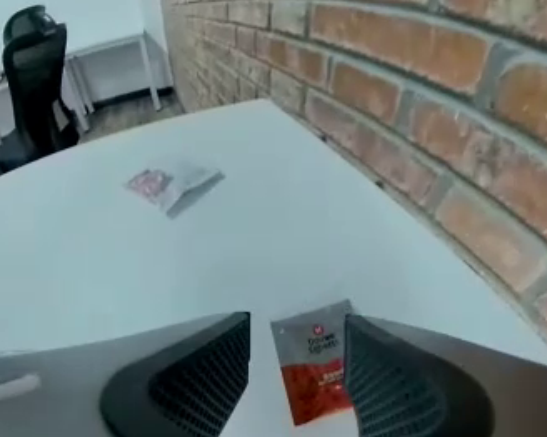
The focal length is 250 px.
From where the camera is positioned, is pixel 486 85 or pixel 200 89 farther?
pixel 200 89

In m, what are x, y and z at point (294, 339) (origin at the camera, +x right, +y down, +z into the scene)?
(0.013, 0.085, 0.168)

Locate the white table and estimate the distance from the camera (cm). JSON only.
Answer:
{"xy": [85, 254], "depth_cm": 21.8}

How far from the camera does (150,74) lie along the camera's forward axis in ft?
6.886

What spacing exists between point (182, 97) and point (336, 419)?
7.373 feet

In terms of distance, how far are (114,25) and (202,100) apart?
1862 millimetres

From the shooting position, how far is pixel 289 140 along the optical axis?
347mm

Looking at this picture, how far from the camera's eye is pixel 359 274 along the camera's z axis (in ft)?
0.658

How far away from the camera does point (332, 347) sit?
16.2 centimetres

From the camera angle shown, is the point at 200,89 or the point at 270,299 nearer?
the point at 270,299

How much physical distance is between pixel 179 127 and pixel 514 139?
420 millimetres

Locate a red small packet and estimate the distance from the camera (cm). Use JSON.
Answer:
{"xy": [314, 369], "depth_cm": 15.2}

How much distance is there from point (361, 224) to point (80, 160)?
0.397m

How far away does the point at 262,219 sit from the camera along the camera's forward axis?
0.246 meters

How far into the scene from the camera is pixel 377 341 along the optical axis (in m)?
0.074

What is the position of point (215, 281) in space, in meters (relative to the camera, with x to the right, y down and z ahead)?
(-0.047, 0.051, 0.202)

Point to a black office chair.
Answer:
(37, 74)

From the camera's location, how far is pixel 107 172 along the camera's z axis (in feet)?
1.004

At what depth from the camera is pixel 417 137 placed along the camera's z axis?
0.202 m

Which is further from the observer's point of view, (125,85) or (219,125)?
(125,85)
